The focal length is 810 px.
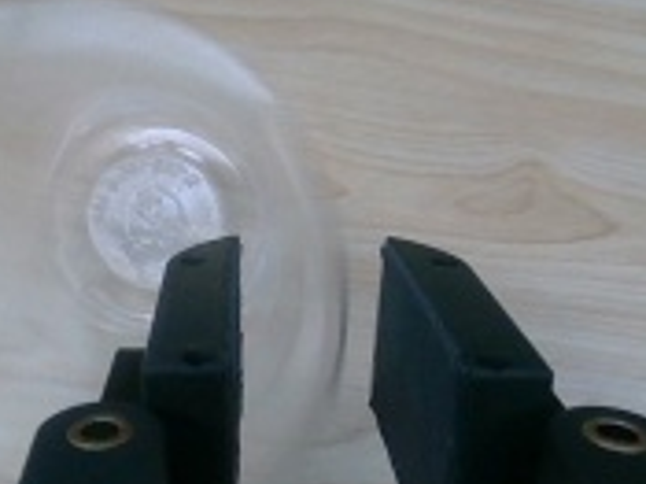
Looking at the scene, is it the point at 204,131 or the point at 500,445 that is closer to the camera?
the point at 500,445

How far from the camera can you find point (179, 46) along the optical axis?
0.235m

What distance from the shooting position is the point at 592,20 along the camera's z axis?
0.815ft

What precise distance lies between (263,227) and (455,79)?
7.4 centimetres

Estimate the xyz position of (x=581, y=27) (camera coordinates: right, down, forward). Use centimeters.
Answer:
(7.4, -6.2, 24.7)

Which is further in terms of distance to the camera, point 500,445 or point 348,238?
point 348,238

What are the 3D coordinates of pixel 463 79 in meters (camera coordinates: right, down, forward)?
(0.039, -0.046, 0.234)

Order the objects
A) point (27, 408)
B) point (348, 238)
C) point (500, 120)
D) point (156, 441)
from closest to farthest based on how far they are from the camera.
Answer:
point (156, 441)
point (27, 408)
point (348, 238)
point (500, 120)

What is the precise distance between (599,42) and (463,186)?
0.068 metres

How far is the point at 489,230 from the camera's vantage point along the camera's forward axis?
0.676 feet

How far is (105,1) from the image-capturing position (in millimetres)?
250

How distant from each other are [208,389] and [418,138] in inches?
6.12

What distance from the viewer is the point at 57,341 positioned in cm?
18.5

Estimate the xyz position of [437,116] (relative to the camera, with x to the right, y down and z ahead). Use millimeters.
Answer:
(30, -34, 226)

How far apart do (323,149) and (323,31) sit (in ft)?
0.150

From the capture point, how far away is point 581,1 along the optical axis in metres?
0.252

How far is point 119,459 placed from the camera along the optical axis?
67mm

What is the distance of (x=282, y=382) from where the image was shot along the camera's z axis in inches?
7.14

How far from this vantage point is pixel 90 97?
223mm

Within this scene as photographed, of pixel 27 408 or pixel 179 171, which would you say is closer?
pixel 27 408

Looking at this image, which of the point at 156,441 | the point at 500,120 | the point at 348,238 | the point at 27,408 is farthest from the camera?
the point at 500,120

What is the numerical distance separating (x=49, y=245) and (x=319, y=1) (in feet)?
0.373

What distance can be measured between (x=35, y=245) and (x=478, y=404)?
15.0cm
